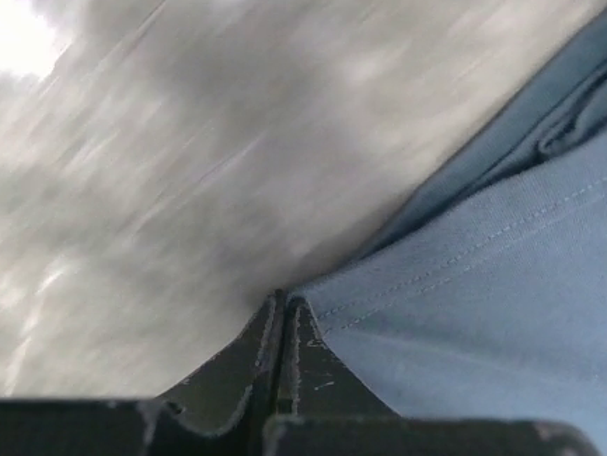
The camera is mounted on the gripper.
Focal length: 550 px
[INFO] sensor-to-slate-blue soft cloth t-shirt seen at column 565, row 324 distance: 17.1 centimeters
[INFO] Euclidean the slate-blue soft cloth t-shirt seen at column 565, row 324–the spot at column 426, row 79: 9.6 centimeters
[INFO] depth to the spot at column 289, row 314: 12.7 centimeters
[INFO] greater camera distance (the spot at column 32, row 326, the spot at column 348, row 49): the spot at column 32, row 326
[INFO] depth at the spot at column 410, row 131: 13.1 centimeters
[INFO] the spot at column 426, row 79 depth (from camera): 12.5 centimeters
